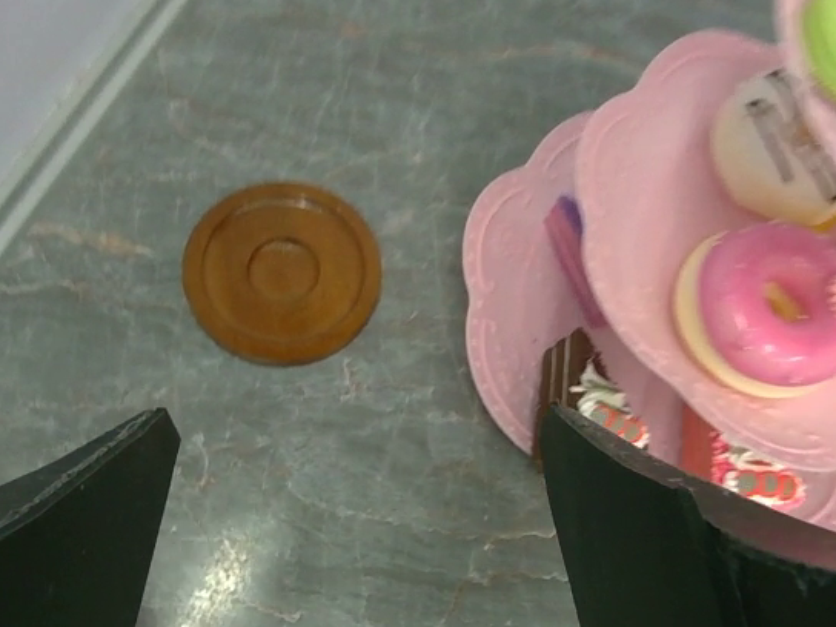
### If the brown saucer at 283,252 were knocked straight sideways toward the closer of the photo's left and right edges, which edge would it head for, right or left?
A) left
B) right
A)

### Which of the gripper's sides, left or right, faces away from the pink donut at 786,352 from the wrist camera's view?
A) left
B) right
A)

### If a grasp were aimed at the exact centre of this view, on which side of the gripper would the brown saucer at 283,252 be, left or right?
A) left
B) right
A)

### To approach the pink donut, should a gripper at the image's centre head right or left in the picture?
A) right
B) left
A)

